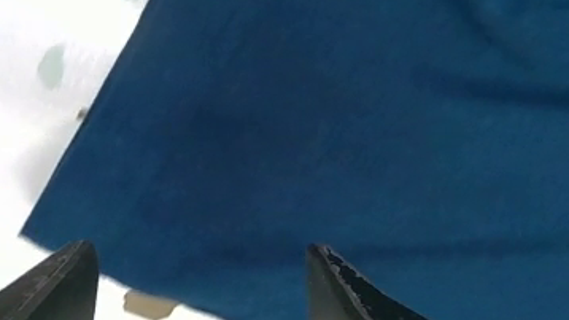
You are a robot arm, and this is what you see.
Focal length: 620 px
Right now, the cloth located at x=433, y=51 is 85 millimeters from the gripper tips.
